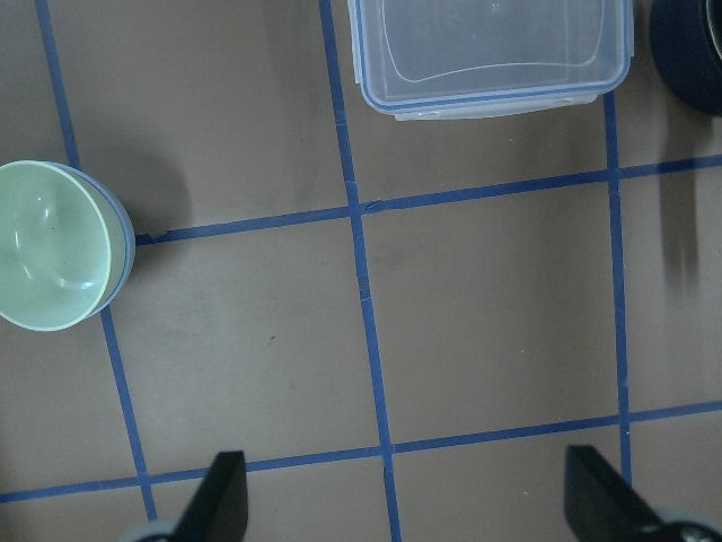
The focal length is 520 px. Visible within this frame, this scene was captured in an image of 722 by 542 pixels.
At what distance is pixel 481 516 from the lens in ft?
1.756

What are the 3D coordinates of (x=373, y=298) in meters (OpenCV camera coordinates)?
(0.006, 0.029, 0.492)

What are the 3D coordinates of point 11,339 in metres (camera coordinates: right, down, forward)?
(-0.342, 0.069, 0.499)

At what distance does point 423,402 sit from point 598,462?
0.388m

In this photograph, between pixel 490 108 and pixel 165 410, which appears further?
pixel 165 410

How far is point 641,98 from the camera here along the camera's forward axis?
1.525 feet

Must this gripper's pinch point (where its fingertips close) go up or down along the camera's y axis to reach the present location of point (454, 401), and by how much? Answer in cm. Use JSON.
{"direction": "down", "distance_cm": 7.1}

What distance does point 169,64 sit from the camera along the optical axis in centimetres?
45.6

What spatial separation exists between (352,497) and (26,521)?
336 mm

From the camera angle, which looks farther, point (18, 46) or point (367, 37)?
point (18, 46)

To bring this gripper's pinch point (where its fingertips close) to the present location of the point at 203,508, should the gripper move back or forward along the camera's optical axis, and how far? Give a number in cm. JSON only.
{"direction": "back", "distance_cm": 4.6}

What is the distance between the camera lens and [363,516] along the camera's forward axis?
53.4 cm

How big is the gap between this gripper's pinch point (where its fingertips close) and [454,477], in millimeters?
405

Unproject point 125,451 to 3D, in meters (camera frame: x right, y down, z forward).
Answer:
(-0.241, 0.183, 0.518)

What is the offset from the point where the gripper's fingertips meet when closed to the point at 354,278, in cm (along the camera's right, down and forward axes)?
(-2.3, -5.0, 32.9)

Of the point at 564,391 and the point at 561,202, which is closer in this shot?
the point at 561,202

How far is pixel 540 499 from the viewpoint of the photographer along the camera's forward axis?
532 millimetres

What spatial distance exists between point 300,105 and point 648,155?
0.318m

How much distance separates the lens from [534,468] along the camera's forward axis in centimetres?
52.6

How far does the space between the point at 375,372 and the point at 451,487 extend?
0.480ft

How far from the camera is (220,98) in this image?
0.461 m

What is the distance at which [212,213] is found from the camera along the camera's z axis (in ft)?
1.571

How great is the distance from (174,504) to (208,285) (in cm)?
23.2

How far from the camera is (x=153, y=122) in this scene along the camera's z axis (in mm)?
464

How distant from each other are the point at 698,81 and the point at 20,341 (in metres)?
0.647
